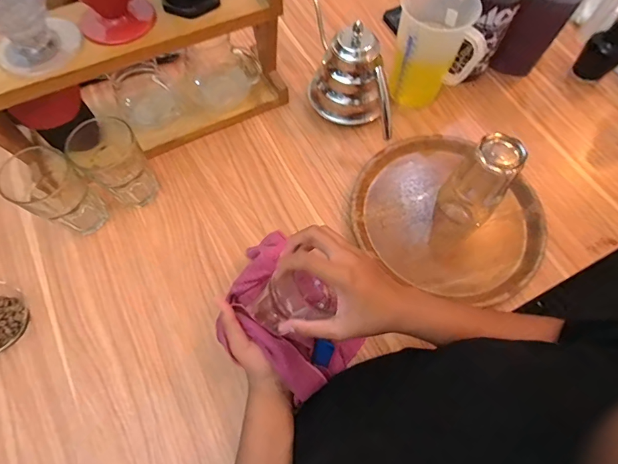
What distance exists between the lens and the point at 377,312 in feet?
1.31

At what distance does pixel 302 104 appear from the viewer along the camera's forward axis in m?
0.69

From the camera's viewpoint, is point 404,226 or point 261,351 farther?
point 404,226

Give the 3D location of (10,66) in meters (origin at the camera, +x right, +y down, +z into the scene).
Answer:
(-0.365, -0.202, 0.454)

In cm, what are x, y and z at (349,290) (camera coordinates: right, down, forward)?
(4.2, 6.1, 38.4)

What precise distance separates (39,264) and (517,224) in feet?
2.39

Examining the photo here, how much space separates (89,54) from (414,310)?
518 millimetres

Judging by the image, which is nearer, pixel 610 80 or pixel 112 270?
pixel 112 270

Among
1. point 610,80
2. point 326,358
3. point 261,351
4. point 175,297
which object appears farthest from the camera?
point 610,80

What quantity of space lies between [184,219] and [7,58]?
0.959 feet

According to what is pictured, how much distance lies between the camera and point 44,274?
549 mm

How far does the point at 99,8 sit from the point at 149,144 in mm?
209

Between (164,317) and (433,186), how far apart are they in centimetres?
46.6

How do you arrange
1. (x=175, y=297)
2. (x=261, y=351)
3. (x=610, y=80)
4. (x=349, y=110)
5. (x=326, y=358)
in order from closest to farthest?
(x=261, y=351)
(x=326, y=358)
(x=175, y=297)
(x=349, y=110)
(x=610, y=80)

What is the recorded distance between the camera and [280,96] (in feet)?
2.19

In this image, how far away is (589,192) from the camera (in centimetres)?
61.2

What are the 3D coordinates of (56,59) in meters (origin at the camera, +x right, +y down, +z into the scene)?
(-0.319, -0.218, 0.470)

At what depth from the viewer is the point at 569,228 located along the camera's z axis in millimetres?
585

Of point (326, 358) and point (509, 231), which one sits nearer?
point (326, 358)

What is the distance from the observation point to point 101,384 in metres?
0.49

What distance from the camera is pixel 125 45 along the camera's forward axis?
1.664ft

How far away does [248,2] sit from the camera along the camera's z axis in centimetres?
52.7

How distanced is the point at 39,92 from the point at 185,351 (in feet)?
1.25
